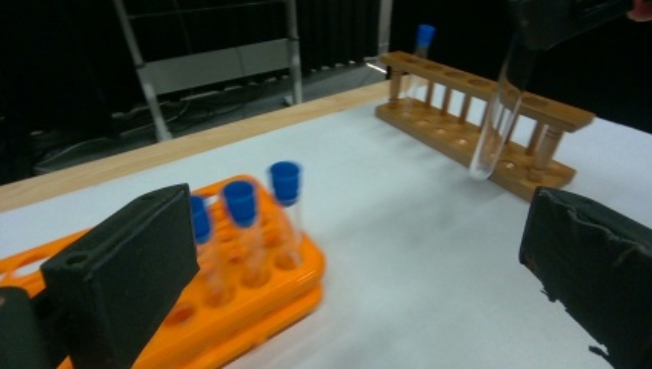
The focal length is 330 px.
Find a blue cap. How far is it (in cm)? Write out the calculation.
Location: (286, 171)
Opposite edges: (284, 162), (284, 205)
Size in the image = 205 - 162 = 43 px
Actual size ≈ 2.2 cm
Distance from the camera = focal length · actual size / size in the image = 330 · 2.2 / 43 = 16.9 cm
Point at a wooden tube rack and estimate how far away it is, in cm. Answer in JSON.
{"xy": [528, 169], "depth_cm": 33.9}
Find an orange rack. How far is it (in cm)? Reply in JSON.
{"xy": [209, 331], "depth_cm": 17.4}
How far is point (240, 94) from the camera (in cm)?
211.9
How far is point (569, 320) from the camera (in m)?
0.223
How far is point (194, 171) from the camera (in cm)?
37.3
